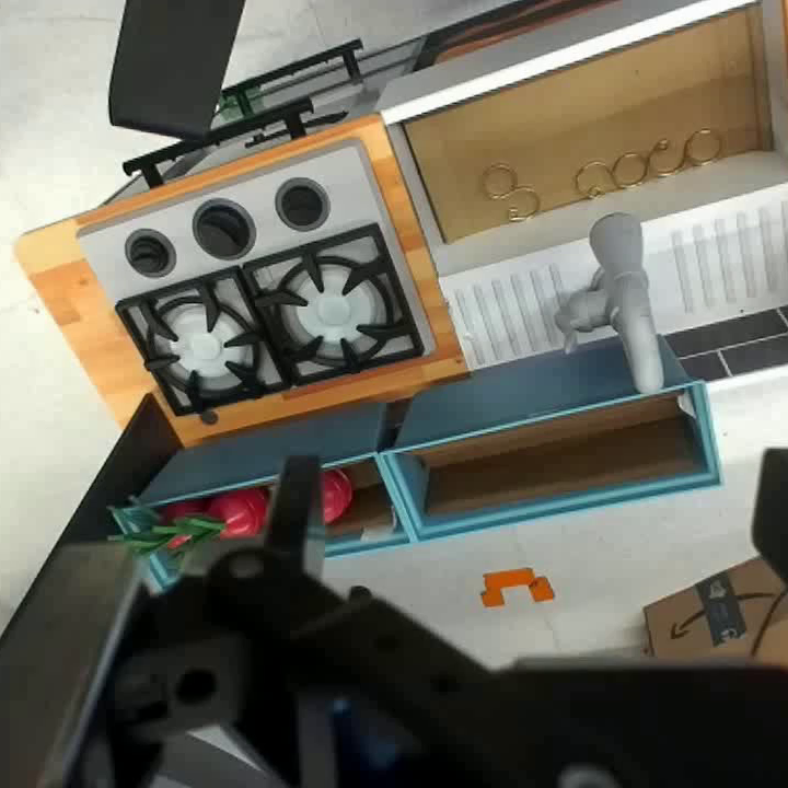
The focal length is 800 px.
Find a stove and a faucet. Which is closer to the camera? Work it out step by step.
Stove: at (327, 291), depth ≈ 79.1 cm
Faucet: at (614, 302), depth ≈ 53.2 cm
Comparison: 53.2 < 79.1
Closer to the camera: faucet
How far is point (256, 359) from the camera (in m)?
0.84
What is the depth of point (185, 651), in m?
0.11
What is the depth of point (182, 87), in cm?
60.8
